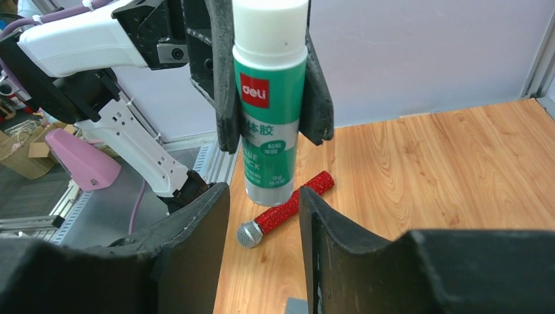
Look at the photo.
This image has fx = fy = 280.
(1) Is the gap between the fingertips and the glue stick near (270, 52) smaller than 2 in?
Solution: no
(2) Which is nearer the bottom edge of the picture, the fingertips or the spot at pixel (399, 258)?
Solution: the spot at pixel (399, 258)
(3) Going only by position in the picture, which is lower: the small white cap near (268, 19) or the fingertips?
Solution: the fingertips
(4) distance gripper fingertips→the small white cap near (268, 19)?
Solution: 10.2 cm
